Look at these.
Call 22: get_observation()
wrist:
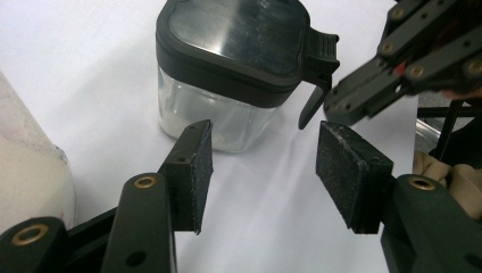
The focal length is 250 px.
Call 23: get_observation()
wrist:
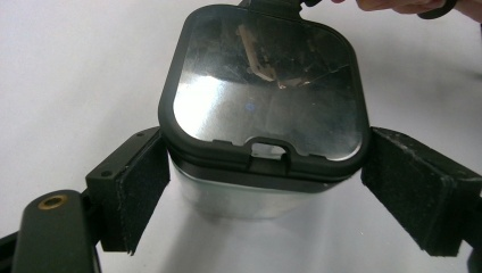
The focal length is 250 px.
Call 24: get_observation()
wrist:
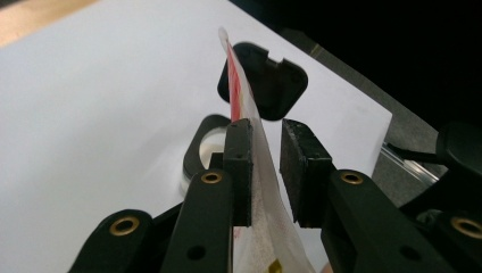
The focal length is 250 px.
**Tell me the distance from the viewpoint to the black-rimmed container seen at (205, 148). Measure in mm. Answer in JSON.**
{"result_mm": 240}

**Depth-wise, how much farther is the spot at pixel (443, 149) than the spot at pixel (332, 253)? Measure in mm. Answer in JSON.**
{"result_mm": 252}

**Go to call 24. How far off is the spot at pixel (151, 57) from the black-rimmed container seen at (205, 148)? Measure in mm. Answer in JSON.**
{"result_mm": 202}

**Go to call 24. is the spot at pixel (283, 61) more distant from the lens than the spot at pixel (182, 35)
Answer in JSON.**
{"result": false}

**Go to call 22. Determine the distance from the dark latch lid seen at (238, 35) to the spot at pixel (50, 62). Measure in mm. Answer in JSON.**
{"result_mm": 153}

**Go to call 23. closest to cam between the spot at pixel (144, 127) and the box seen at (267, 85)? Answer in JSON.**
{"result": "box seen at (267, 85)"}

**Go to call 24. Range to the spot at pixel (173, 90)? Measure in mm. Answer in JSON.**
{"result_mm": 348}

